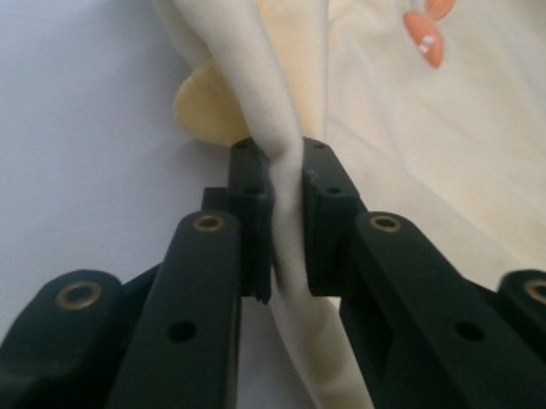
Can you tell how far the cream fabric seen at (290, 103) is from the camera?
10.6 centimetres.
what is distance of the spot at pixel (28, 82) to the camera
11.9 centimetres.
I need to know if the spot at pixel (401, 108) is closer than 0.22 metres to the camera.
Yes.
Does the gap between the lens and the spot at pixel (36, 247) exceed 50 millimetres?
Yes.
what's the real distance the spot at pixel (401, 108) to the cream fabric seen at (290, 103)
8.1 centimetres.
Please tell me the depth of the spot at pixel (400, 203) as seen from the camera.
14.3 centimetres.
